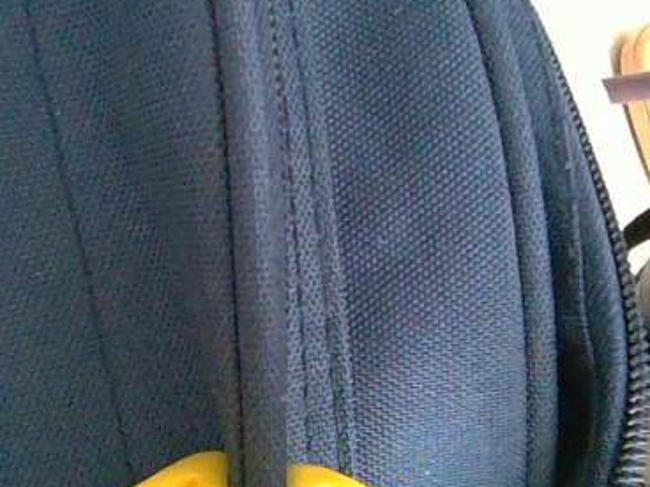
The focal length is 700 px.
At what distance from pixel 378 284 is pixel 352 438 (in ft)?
0.076

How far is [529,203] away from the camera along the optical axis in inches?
4.62

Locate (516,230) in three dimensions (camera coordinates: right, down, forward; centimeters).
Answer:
(3.1, -0.2, 11.7)

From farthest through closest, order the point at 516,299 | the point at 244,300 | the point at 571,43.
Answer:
the point at 571,43, the point at 516,299, the point at 244,300

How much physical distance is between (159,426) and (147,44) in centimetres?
5.5

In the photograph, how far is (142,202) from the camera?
9.8 centimetres

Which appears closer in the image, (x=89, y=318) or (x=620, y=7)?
(x=89, y=318)

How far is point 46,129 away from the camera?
10.2cm

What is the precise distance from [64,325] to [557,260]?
0.083 meters

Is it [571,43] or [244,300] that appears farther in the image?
[571,43]

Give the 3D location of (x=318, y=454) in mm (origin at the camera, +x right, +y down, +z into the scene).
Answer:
(-1, 29, 95)

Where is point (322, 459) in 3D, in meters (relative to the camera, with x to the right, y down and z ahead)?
(-0.001, 0.030, 0.096)

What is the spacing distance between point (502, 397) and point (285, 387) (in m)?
0.047

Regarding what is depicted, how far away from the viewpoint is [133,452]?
10.2 cm

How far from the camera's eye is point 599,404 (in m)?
0.125

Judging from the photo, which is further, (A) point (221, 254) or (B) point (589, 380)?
(B) point (589, 380)

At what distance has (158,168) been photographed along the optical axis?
0.093 m

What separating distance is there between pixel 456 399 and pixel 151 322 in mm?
49

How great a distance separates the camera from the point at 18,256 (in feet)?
0.336

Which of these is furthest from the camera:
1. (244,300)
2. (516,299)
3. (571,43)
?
(571,43)

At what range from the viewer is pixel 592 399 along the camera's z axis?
12.5cm

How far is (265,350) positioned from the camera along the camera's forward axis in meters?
0.083

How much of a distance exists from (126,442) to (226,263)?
37mm
